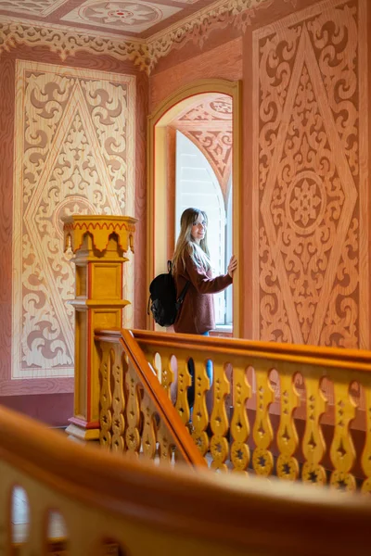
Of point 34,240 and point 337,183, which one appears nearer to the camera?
point 337,183

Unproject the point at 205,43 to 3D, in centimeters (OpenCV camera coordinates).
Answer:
(17, -197, 693)

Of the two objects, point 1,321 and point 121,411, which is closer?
point 121,411

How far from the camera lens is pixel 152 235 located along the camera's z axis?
25.4ft

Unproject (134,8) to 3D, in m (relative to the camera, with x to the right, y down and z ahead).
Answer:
(-0.43, -2.25, 6.92)

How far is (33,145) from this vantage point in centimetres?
731

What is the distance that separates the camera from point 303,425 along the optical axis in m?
5.59

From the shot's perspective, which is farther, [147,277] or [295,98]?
[147,277]

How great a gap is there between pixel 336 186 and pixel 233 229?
1226 millimetres

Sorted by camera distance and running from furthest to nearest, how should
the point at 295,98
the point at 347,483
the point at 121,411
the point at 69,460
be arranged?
the point at 295,98, the point at 121,411, the point at 347,483, the point at 69,460

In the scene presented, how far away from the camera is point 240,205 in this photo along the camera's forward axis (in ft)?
20.8

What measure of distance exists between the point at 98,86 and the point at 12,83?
0.81 metres

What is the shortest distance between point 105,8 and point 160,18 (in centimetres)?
51

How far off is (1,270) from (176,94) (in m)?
2.16

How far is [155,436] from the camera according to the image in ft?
14.0

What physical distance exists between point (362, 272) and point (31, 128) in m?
3.52

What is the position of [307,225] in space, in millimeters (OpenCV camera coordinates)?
(827, -355, 5617)

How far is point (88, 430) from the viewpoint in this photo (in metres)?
4.79

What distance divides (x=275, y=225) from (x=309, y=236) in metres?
0.42

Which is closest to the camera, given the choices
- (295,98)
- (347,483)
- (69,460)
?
(69,460)

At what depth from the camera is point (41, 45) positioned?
7336 millimetres

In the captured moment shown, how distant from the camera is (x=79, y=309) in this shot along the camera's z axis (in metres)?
5.02

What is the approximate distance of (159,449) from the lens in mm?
4246
